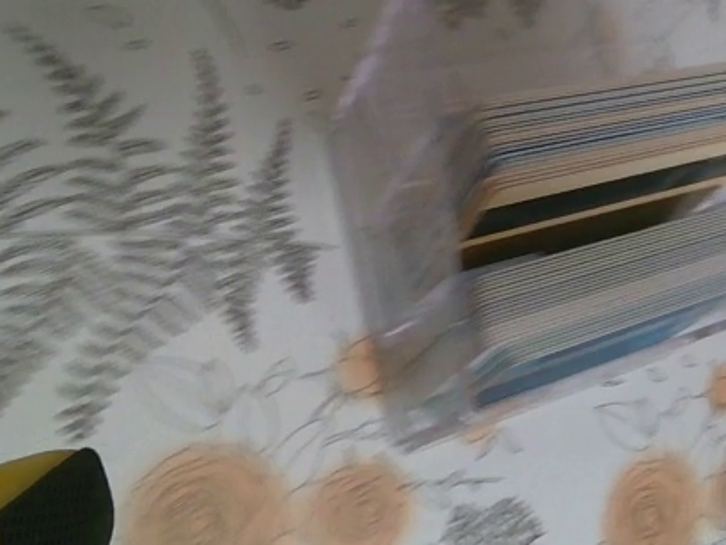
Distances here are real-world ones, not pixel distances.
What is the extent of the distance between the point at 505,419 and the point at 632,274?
7.2cm

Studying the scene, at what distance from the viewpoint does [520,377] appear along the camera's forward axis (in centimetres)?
16.0

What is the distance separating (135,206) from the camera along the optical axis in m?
0.175

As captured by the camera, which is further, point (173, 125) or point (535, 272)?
point (173, 125)

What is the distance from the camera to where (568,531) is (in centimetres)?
22.0

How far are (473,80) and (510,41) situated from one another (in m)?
0.020

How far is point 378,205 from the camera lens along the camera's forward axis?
19.5 cm

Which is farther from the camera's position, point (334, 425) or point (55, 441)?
point (334, 425)

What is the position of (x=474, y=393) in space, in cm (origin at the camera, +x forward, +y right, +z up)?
(15.9, 2.6, -2.7)

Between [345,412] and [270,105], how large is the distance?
0.086 meters

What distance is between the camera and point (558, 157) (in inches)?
5.47

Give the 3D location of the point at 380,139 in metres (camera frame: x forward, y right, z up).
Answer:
(0.187, 0.005, 0.036)

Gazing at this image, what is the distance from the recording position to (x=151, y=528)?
0.177m

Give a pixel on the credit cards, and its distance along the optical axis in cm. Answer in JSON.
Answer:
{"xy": [622, 228], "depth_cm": 16.9}

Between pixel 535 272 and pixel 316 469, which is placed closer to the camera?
pixel 535 272

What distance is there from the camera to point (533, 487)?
0.215 metres

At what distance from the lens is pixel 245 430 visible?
0.185m

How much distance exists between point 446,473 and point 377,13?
0.136 metres
